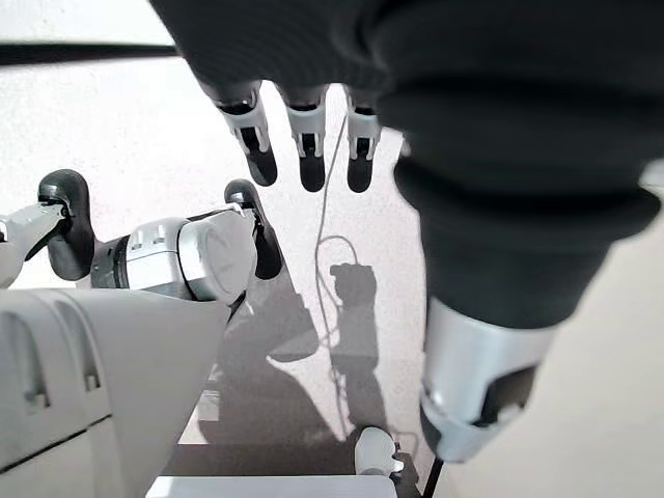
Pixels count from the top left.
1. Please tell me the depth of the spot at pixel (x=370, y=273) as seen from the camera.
roughly 0.66 m
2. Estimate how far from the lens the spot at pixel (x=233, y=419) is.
roughly 0.71 m
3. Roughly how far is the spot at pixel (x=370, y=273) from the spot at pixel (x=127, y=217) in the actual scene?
roughly 0.47 m
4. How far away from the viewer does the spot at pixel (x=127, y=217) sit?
roughly 0.59 m
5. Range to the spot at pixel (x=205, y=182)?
roughly 0.59 m
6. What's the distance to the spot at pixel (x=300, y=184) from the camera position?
roughly 0.61 m
